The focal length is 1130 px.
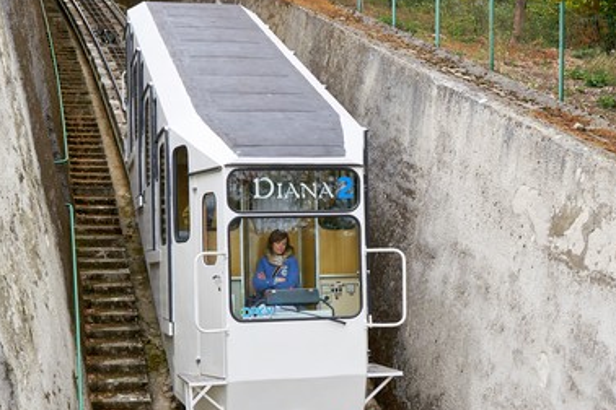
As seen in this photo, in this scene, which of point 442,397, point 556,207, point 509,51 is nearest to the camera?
point 556,207

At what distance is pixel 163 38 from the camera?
14.5 m

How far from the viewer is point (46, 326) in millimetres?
10899

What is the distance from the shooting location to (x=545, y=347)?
10180mm

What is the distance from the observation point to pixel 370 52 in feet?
52.0

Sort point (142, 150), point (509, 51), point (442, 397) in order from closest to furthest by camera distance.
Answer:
point (442, 397)
point (142, 150)
point (509, 51)

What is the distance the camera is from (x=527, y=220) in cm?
1079

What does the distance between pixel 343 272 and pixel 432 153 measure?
2605mm

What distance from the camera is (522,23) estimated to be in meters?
20.3

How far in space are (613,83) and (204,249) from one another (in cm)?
691

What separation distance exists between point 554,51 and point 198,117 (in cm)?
792

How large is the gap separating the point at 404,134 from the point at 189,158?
3528 millimetres

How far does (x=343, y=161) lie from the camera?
440 inches

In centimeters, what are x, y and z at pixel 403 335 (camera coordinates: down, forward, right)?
(157, 1349, 114)

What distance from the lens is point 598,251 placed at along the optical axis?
9.46 metres

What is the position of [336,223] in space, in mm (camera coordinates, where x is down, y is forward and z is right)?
(186, 11196, 286)

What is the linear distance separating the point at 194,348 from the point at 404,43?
7.00 metres

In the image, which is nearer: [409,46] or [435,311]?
[435,311]

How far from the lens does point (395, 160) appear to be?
1426cm

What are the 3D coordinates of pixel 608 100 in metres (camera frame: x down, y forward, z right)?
(-1.35, 14.33, 3.86)

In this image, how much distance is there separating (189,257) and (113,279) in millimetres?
4247

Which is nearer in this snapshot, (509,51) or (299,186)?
(299,186)
